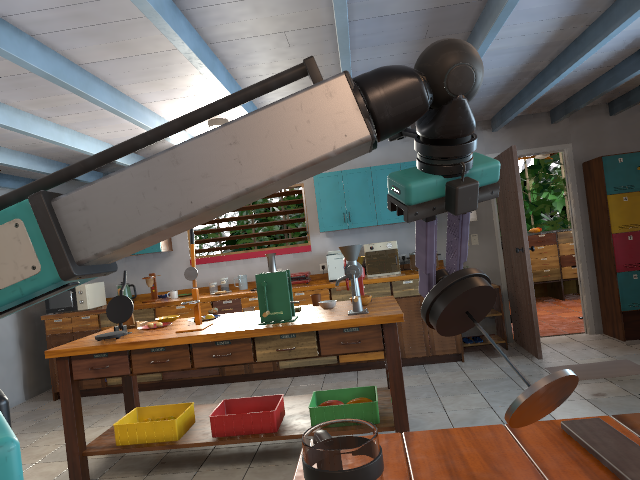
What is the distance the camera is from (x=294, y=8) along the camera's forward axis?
225.9cm

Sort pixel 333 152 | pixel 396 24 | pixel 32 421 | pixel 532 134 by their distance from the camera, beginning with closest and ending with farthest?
pixel 333 152 < pixel 396 24 < pixel 32 421 < pixel 532 134

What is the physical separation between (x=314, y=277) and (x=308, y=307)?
76.30 inches

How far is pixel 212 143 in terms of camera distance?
0.48m

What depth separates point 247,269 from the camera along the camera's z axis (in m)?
5.37

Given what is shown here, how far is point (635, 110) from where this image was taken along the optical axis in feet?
16.39

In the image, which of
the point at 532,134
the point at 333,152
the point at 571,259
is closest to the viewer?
the point at 333,152

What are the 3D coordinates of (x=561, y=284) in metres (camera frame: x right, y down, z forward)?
(3.695, 0.681, 7.252)

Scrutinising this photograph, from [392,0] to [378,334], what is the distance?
67.99 inches

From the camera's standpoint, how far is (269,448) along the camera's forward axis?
122.53 inches

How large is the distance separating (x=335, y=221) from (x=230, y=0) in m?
3.03

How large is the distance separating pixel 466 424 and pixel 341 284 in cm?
186.4

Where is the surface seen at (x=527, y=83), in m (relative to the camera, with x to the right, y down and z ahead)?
(1.730, -1.305, 3.952)

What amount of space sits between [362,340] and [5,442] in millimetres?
2180

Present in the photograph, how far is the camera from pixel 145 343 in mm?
2728

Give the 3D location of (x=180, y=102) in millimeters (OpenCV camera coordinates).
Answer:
(-1000, -985, 3397)

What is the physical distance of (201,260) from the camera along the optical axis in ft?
17.69

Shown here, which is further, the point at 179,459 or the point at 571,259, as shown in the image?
the point at 571,259

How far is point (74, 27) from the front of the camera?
7.199 ft

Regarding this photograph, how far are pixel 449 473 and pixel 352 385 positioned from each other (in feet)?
11.76

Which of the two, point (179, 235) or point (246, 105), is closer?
point (246, 105)

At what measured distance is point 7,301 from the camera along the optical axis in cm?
48.4
